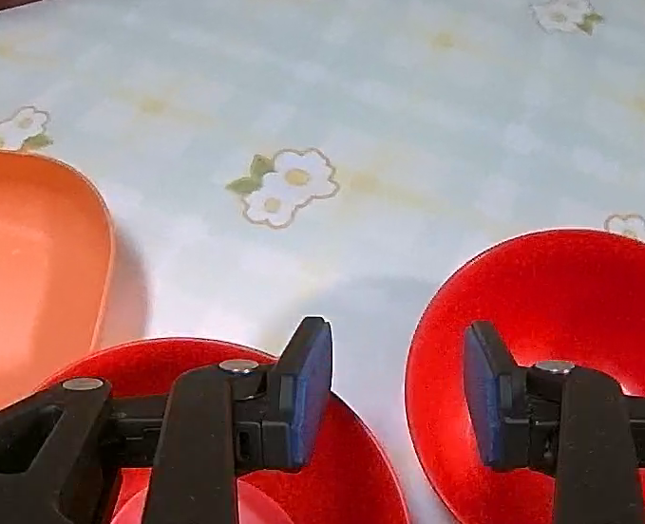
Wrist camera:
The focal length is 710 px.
(1) Measured from the camera, is point (337, 429) farther than point (364, 232)? Yes or no?
Solution: no
(2) Checking: how far is point (40, 303) from point (364, 232)?
Solution: ~14 centimetres
(3) Say whether point (28, 494) is located less than 3.6 centimetres from the camera that shot this. Yes or no?
Solution: no
(4) which one is more distant point (588, 121) or point (40, 303)
Solution: point (588, 121)
(5) closest to cam between point (280, 144) and point (448, 285)?
Solution: point (448, 285)
(6) How much is the distance from point (337, 429) to point (28, 494)?
Solution: ~13 centimetres
